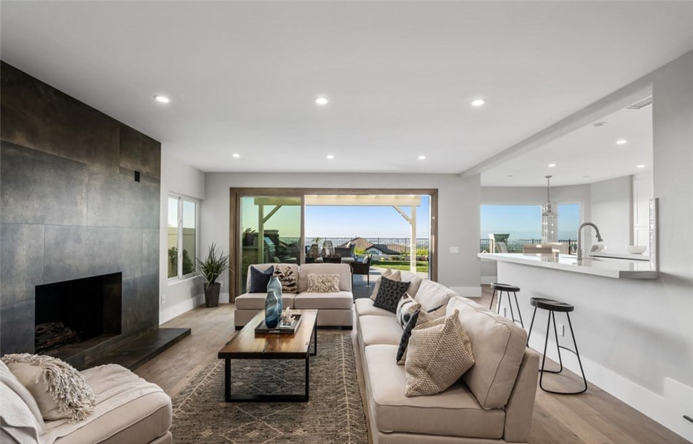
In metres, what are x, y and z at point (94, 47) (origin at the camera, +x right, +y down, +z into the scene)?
(-1.68, -1.16, 2.34)

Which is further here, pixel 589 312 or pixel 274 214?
pixel 274 214

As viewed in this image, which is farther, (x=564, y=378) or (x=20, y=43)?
(x=564, y=378)

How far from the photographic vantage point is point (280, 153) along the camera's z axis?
537cm

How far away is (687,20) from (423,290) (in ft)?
9.24

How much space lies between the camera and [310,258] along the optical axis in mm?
8055

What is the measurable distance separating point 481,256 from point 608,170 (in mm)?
3922

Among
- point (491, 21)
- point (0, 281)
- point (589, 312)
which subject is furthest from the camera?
point (589, 312)

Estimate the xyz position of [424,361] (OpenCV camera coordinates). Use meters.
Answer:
(0.45, 0.80, 2.02)

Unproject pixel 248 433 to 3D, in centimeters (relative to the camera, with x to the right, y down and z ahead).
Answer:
(-65, 141, 234)

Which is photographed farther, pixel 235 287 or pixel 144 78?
pixel 235 287

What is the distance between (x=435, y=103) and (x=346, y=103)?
2.77 ft

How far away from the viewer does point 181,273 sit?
6051 mm

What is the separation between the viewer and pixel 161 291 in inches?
202

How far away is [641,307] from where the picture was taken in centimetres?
270

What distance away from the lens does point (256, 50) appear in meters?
2.36

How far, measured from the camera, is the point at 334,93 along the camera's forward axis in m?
3.07

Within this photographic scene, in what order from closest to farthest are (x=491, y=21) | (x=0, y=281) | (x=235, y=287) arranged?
1. (x=491, y=21)
2. (x=0, y=281)
3. (x=235, y=287)

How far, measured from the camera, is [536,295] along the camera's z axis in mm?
4125

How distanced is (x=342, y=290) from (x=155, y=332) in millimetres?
2548

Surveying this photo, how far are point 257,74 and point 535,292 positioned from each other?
3793 mm

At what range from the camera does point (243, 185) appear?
700 centimetres

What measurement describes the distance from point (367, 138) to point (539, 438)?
3497 mm
